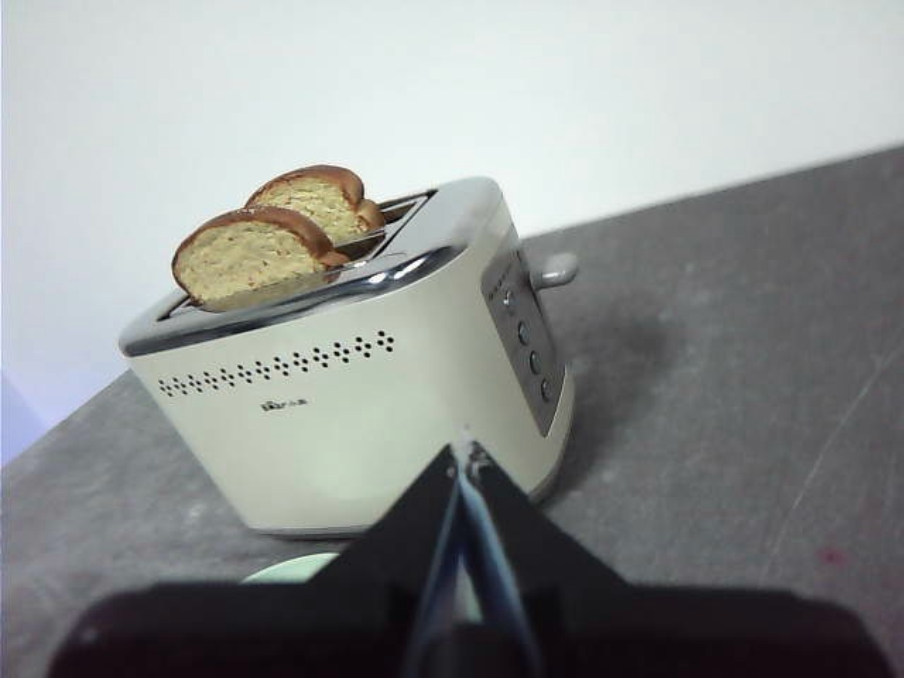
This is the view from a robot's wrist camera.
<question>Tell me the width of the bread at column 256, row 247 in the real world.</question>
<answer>Side to side, the width of the bread at column 256, row 247 is about 4.5cm.</answer>
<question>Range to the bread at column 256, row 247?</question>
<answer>The camera is separated from the bread at column 256, row 247 by 35.2cm.</answer>
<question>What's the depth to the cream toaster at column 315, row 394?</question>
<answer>The cream toaster at column 315, row 394 is at a depth of 35.3cm.</answer>
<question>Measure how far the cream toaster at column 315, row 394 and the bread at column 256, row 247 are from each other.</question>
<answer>In the real scene, the cream toaster at column 315, row 394 and the bread at column 256, row 247 are separated by 8.7cm, point to point.</answer>
